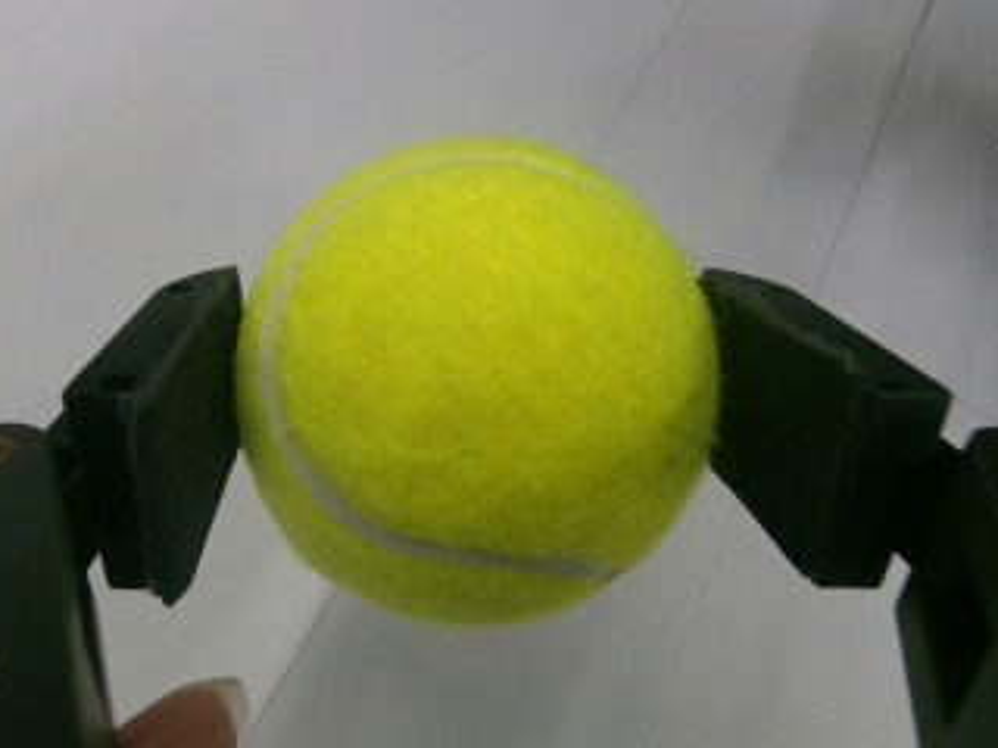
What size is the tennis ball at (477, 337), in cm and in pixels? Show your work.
Actual size ≈ 6.7 cm
Edges: (477, 141), (477, 621)
Apparent size = 621 − 141 = 480 px
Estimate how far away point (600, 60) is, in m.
0.272
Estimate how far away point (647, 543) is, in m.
0.093
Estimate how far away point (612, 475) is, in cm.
8.5
